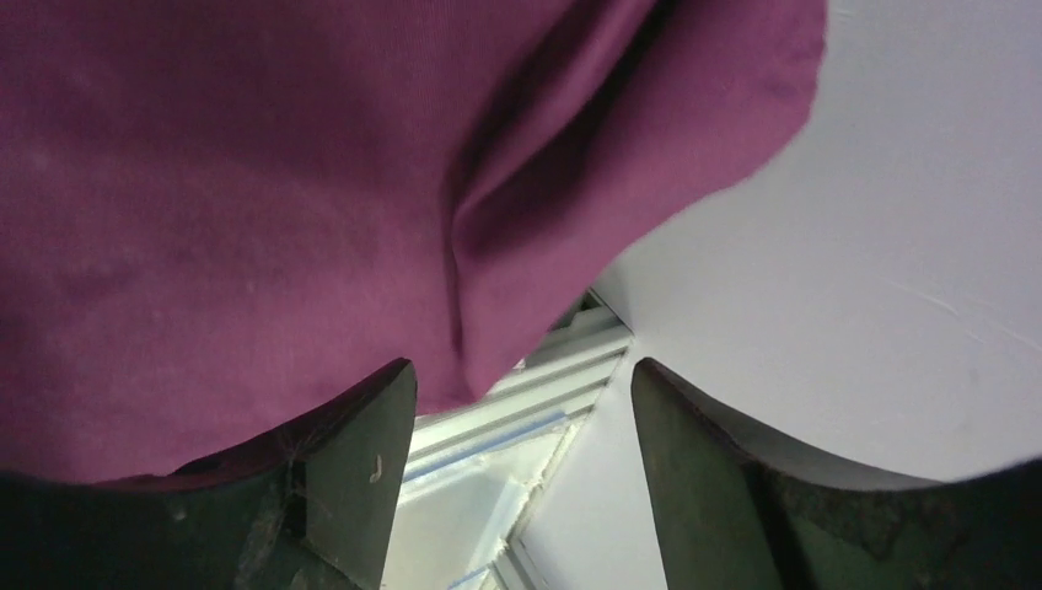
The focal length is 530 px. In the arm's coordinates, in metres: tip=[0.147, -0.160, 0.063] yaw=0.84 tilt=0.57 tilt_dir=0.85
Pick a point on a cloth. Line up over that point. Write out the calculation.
Cloth: pixel (327, 184)
Going straight down, the gripper lands at: (426, 237)
Offset right in the picture ≈ -0.026 m
Offset up in the picture ≈ 0.035 m
Picture right, in the arm's axes = (cos(yaw), sin(yaw)) = (cos(0.84), sin(0.84)) = (0.667, 0.745)
Picture up, in the arm's axes = (-sin(yaw), cos(yaw)) = (-0.745, 0.667)
Move = offset right × picture right + offset up × picture up = -0.026 × (0.667, 0.745) + 0.035 × (-0.745, 0.667) = (-0.043, 0.004) m
Target = tip + move = (0.147, -0.160) + (-0.043, 0.004) = (0.104, -0.156) m
Length of the move = √((-0.043)² + 0.004²) = 0.043 m
Lined up already (within 0.02 m)? 0.043 ≥ 0.02, so no
